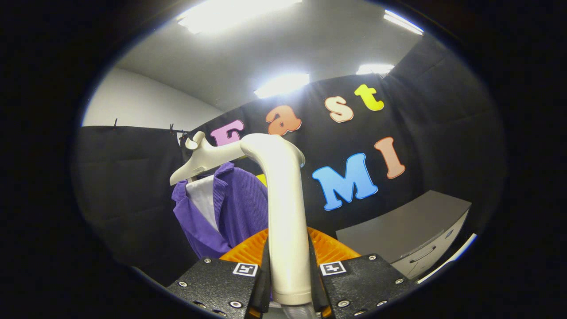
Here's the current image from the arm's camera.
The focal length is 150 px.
the purple garment at pixel (234,208) depth estimate: 12.1 inches
further back: the garment steamer at pixel (283,212) or the spot at pixel (376,234): the spot at pixel (376,234)
closer one (the spot at pixel (293,74), the spot at pixel (389,169)): the spot at pixel (389,169)
est. distance the garment steamer at pixel (283,212) to the purple garment at pixel (234,208): 9.4 inches
the spot at pixel (278,120) vs the spot at pixel (228,106) closest: the spot at pixel (278,120)
the spot at pixel (207,165) depth estimate: 14.1 inches
